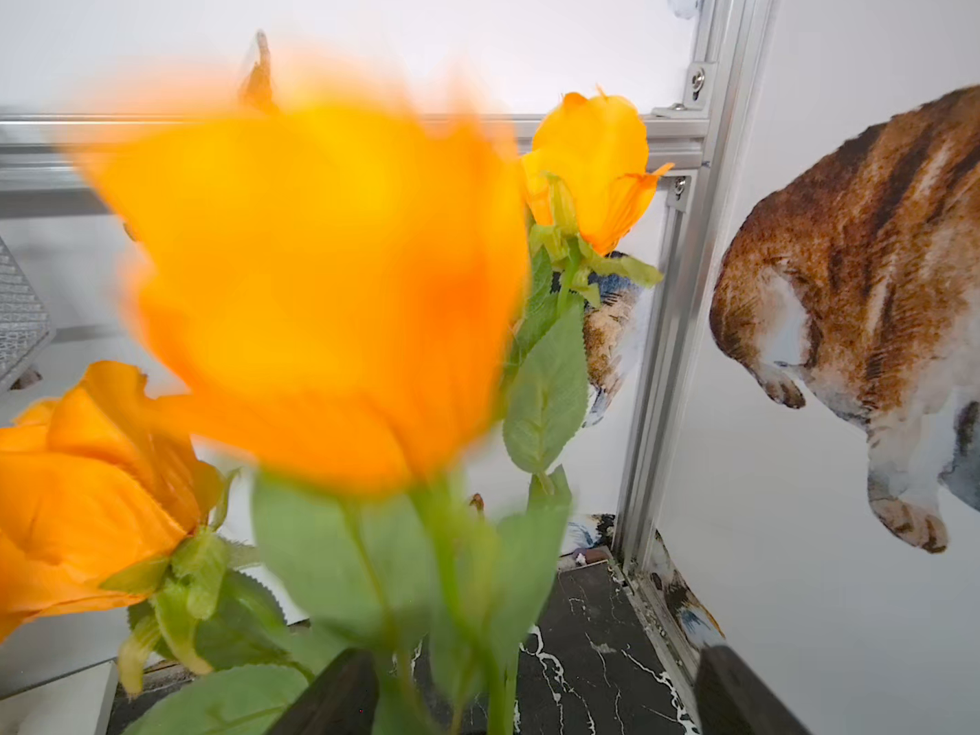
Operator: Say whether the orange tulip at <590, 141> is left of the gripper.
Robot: No
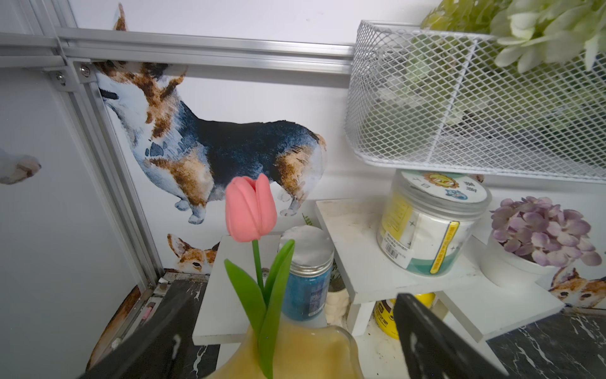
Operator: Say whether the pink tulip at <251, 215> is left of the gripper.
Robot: Yes
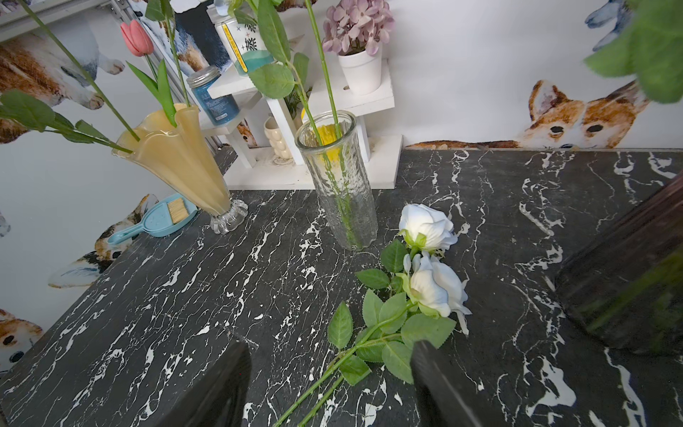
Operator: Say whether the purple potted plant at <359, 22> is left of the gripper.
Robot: No
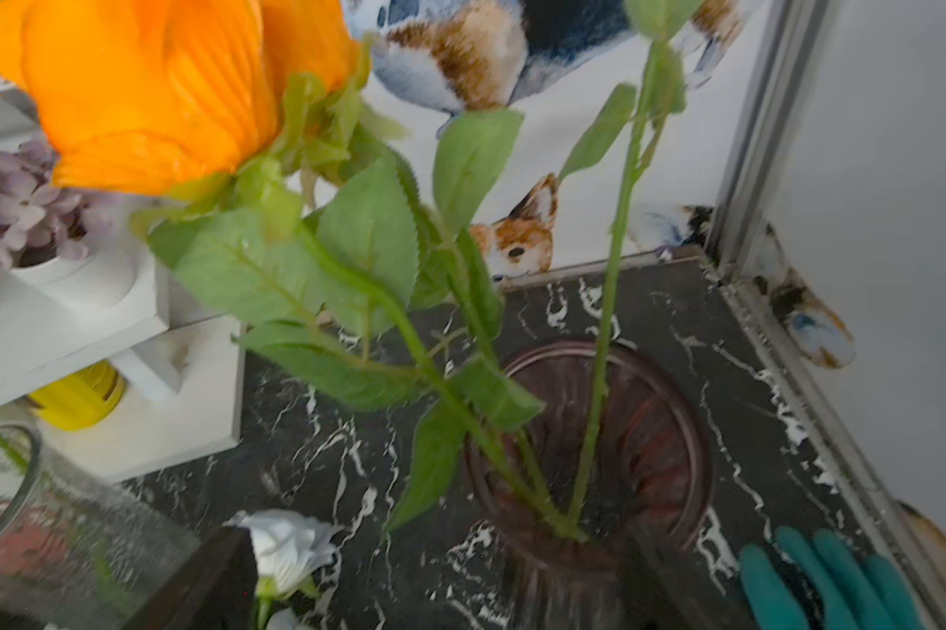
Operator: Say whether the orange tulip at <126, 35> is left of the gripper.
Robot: Yes
